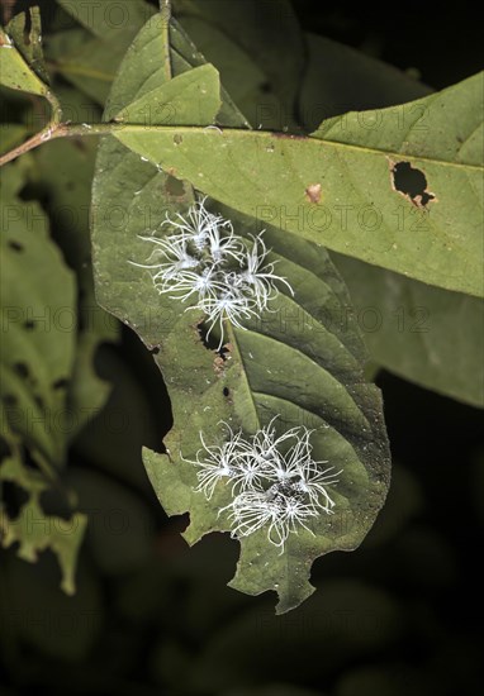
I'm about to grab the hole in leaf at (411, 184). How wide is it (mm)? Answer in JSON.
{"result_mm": 7}
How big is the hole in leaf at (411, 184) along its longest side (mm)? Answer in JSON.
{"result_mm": 11}
